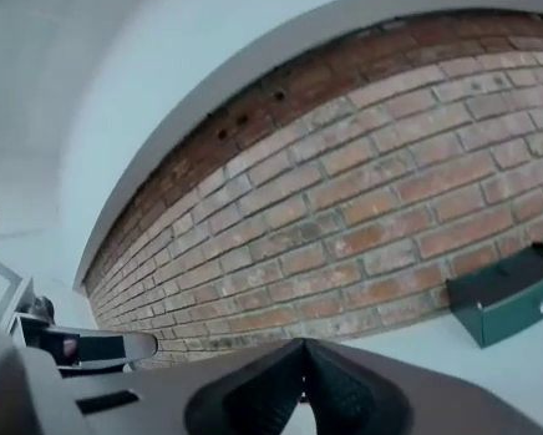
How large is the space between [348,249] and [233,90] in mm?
502

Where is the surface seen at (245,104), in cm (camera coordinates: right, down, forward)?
(-8.0, -32.7, 52.4)

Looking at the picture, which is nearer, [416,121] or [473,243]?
[473,243]

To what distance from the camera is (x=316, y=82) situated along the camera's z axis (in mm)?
429

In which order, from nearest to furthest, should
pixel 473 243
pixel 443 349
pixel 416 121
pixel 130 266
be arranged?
1. pixel 443 349
2. pixel 473 243
3. pixel 416 121
4. pixel 130 266

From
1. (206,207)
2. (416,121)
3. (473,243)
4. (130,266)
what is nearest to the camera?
(473,243)

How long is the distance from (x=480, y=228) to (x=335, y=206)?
321 millimetres

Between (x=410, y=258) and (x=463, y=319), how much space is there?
162 mm

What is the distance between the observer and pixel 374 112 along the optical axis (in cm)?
36.5

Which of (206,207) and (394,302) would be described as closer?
(394,302)

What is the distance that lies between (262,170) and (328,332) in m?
0.44

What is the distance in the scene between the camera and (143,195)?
77.6 centimetres

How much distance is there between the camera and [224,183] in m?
0.55

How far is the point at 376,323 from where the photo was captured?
0.34 m

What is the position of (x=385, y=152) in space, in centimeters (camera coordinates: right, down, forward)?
(23.4, -14.6, 35.2)

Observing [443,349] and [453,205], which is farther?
[453,205]

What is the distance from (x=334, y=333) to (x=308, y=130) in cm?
49.4

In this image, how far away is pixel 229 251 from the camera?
1.758ft

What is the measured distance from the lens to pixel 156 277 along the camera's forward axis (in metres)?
0.73

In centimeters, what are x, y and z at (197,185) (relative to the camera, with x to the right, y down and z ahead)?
(-23.7, -10.6, 60.6)

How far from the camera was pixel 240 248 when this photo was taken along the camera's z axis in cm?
51.5

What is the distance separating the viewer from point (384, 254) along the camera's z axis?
1.125 feet

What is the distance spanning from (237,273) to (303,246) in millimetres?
215
